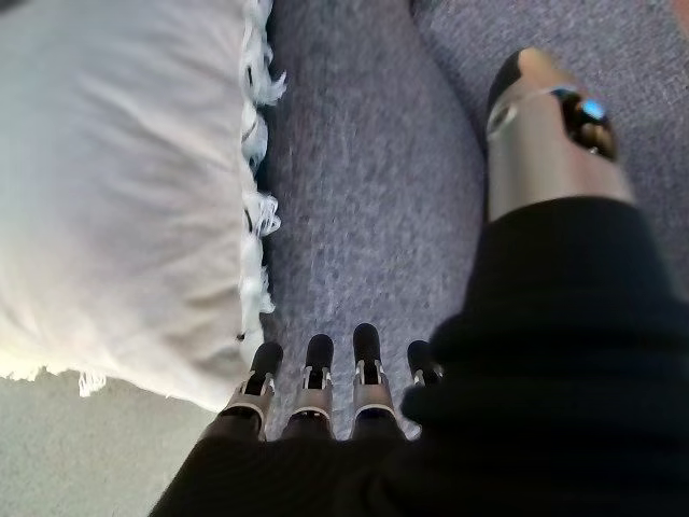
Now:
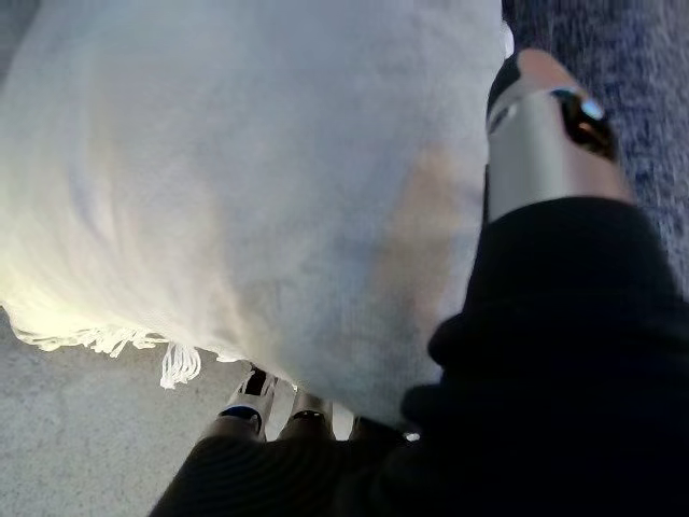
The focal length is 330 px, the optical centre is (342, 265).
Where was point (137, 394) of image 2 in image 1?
[57, 403]
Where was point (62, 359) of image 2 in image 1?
out of view
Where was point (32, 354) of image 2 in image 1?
out of view
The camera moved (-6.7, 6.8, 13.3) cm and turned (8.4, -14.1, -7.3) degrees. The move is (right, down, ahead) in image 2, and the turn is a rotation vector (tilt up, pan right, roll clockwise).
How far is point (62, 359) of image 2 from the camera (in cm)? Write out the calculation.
In image 1: out of view, so can't triangulate
Depth ≈ 28.4 cm
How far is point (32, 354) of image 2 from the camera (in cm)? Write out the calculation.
In image 1: out of view, so can't triangulate
Depth ≈ 27.3 cm
